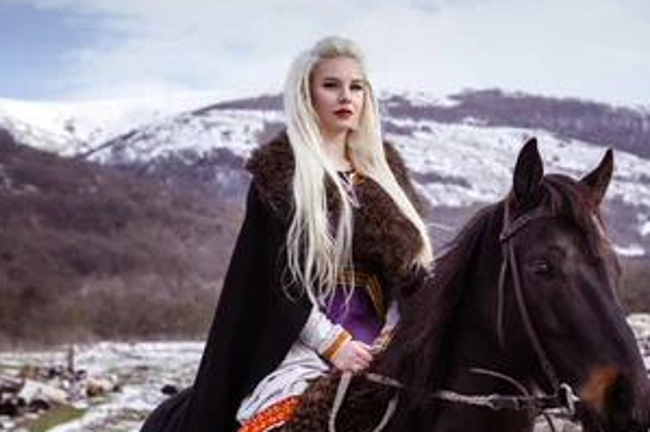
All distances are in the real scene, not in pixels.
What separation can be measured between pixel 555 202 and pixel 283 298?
47.1 inches

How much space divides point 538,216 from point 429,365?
2.18ft

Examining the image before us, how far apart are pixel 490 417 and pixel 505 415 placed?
53 mm

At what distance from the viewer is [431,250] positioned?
11.7 feet

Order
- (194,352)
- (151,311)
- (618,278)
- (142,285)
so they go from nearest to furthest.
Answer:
(618,278) → (194,352) → (151,311) → (142,285)

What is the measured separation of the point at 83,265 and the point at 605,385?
75253mm

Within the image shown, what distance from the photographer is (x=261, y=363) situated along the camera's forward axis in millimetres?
3456

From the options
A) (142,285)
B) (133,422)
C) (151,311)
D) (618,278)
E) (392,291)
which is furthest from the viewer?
(142,285)

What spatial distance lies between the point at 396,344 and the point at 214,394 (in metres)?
0.85

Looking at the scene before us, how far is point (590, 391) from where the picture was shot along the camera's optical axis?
8.01ft

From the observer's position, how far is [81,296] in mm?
58656

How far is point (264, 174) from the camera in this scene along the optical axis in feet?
11.3

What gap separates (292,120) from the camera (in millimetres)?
3579

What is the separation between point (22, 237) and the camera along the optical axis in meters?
74.0

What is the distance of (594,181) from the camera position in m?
2.91

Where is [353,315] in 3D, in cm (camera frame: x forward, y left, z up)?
(346, -12, -41)

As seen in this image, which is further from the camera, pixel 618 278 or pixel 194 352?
pixel 194 352

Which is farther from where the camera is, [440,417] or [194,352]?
[194,352]

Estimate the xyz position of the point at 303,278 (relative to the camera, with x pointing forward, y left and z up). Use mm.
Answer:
(3320, 82, -246)

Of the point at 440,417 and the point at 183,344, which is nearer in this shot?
the point at 440,417

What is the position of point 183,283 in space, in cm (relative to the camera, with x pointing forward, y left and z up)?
(7344, 1201, -579)

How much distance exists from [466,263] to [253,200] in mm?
994

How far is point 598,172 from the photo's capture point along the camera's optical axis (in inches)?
113
